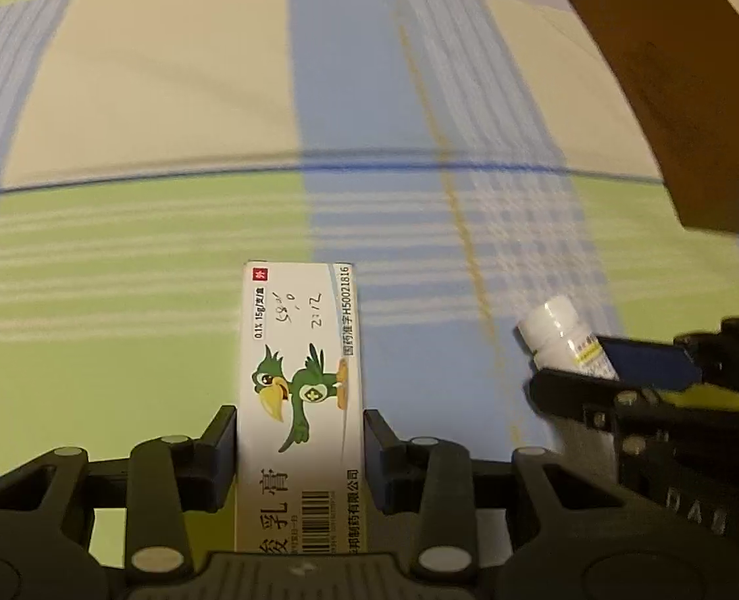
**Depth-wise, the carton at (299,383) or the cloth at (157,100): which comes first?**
Going with the carton.

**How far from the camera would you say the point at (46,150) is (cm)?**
Around 19.2 centimeters.

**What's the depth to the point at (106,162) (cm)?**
19.7 centimeters or so.

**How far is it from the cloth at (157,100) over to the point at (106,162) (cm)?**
Just about 4.4 centimeters.

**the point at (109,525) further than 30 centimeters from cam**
no

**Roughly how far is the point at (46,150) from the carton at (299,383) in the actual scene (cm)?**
About 17.1 centimeters, straight-line.

